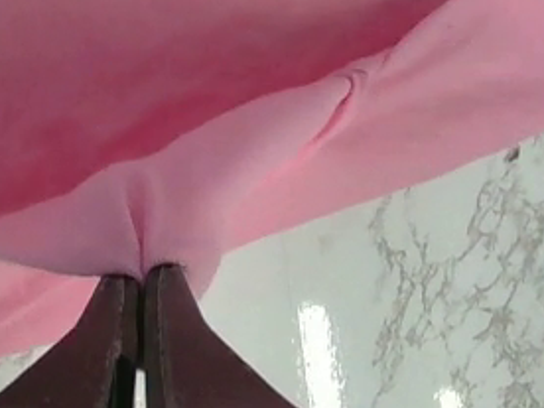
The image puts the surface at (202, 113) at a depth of 0.339 m.
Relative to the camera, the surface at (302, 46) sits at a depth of 0.359 m.
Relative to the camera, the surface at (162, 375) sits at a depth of 0.087 m.
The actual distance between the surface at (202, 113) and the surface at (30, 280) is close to 0.104 m.
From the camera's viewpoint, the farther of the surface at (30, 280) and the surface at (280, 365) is the surface at (280, 365).
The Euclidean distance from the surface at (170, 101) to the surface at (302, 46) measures 0.070 m.
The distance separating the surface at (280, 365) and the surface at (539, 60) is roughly 0.215 m.
